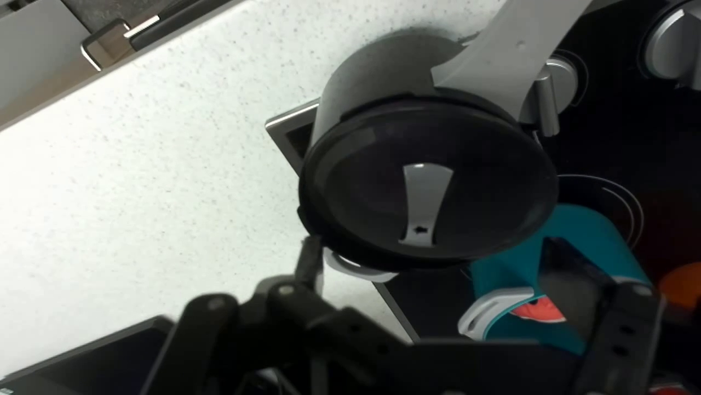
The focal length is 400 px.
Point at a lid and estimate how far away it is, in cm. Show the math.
Pixel: (429, 179)
Opposite edges: (299, 191), (555, 174)
Span in pixels = √((555 − 299)² + (191 − 174)²) = 257 px
Physical span ≈ 11.0 cm
Depth = focal length × physical span ÷ span in pixels = 400 × 11.0 ÷ 257 = 17.1 cm
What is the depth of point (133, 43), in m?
0.375
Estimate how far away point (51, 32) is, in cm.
92.3
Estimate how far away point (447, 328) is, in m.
0.422
